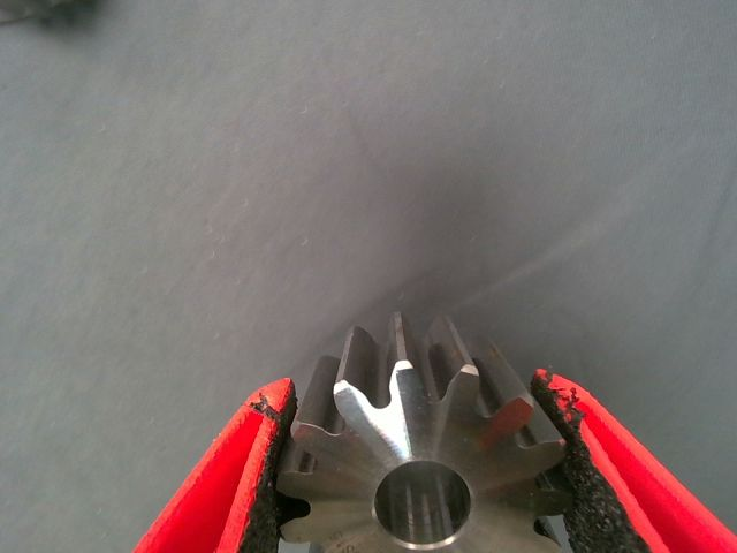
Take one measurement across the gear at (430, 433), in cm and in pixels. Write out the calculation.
Real size: about 4.4 cm
Opposite edges: (293, 433), (556, 433)
Size in pixels = 556 - 293 = 263 px
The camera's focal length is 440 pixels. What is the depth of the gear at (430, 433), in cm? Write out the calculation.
Distance = focal length * real size / size in pixels = 440 * 4.4 / 263 = 7.4 cm
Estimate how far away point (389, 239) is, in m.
0.166
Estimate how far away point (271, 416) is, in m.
0.078
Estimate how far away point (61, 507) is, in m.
0.202
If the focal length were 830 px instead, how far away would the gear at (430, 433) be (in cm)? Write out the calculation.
Distance = focal length * real size / size in pixels = 830 * 4.4 / 263 = 13.9 cm
